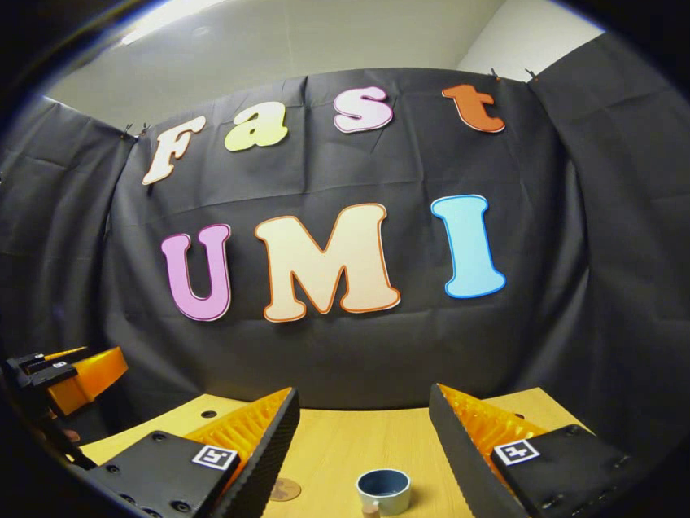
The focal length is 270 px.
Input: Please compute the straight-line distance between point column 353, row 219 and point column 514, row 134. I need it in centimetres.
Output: 65.5
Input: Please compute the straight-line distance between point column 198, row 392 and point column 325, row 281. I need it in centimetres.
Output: 64.3
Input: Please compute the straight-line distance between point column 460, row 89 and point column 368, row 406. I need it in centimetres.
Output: 125.6
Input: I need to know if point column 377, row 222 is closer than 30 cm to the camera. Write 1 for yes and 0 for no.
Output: 0
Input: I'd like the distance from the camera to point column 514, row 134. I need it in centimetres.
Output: 65.3
